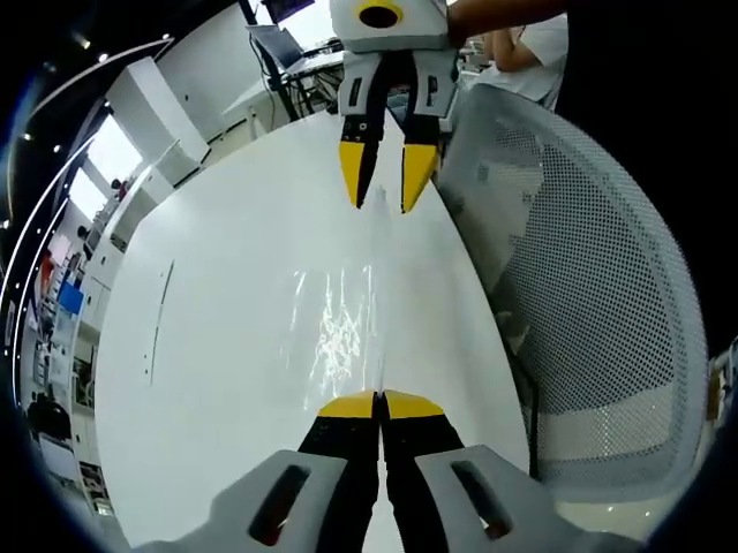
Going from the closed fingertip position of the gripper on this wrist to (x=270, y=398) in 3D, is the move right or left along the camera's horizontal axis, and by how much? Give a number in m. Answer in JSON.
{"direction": "left", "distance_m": 0.118}

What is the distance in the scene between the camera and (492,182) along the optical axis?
0.826ft

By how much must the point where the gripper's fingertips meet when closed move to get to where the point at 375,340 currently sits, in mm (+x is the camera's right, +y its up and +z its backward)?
(3, -16, -124)

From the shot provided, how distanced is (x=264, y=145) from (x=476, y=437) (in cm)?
80.3

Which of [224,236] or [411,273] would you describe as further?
[224,236]

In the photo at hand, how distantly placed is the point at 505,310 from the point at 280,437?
11.57 inches

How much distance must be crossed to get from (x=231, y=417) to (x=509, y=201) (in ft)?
1.406

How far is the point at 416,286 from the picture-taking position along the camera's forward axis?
267 mm

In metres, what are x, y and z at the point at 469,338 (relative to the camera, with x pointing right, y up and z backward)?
(0.095, -0.061, -0.225)

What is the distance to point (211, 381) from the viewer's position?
264mm

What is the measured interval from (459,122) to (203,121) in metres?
5.272

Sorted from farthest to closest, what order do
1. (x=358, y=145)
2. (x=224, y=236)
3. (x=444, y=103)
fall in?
(x=224, y=236)
(x=358, y=145)
(x=444, y=103)

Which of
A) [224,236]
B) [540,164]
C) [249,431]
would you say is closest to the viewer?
[540,164]

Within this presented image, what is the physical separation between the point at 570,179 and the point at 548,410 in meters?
0.230

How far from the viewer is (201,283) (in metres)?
0.364

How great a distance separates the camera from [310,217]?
36.6 cm

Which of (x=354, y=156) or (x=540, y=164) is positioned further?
(x=540, y=164)

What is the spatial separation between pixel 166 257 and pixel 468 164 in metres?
0.696

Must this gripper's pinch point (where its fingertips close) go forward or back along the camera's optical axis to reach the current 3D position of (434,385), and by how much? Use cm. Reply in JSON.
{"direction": "forward", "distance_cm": 8.7}

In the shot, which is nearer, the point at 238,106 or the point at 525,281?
the point at 525,281

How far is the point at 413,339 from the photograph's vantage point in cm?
23.9

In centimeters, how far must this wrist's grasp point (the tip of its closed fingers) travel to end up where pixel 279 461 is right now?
7.7

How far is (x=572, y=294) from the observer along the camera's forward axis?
173 millimetres

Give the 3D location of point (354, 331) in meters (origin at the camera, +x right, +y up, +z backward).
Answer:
(-0.022, -0.059, -0.258)

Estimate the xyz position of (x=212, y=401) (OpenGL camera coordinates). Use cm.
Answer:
(-22.3, -17.2, -24.8)

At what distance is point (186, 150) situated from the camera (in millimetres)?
2650

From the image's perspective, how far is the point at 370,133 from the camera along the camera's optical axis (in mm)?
156
